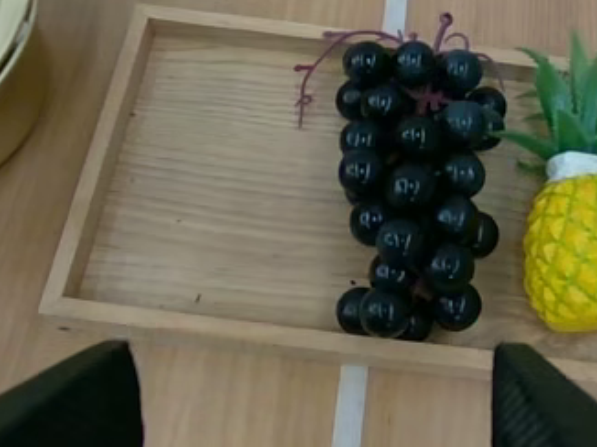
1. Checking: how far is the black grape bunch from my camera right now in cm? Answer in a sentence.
It's about 32.9 cm away.
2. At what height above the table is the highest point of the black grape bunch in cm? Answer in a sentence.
It reaches 5.8 cm.
